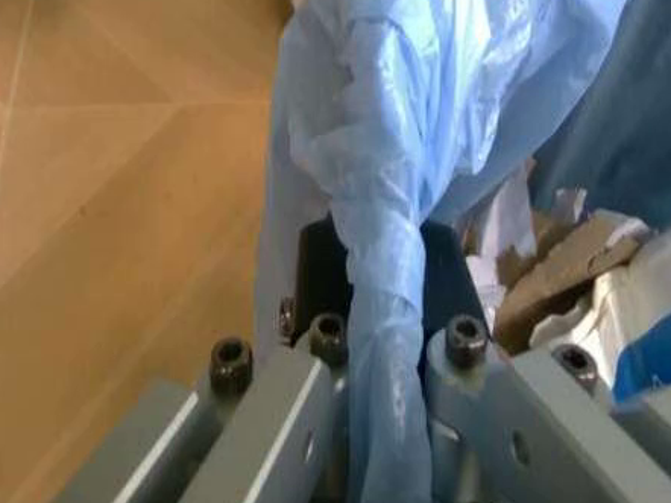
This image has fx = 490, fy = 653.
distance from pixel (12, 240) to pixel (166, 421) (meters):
0.54
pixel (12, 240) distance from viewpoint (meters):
0.51
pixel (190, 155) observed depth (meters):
0.59
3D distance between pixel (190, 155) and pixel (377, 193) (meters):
0.53
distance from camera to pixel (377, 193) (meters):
0.09
